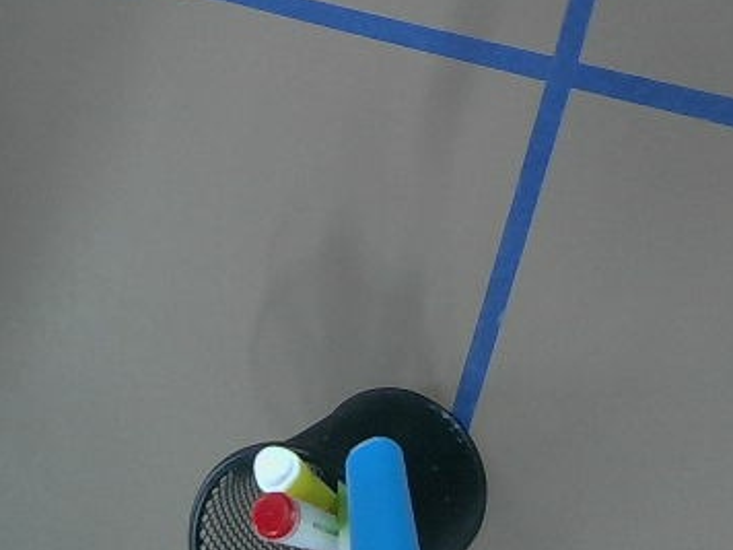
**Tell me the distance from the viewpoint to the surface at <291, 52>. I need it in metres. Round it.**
0.42 metres

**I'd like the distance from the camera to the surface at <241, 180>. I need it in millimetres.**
443 millimetres

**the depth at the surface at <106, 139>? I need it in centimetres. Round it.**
48 centimetres

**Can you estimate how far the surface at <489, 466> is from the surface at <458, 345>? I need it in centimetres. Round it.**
5 centimetres

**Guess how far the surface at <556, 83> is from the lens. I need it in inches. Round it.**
15 inches

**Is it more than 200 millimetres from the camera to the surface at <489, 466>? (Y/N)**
Y

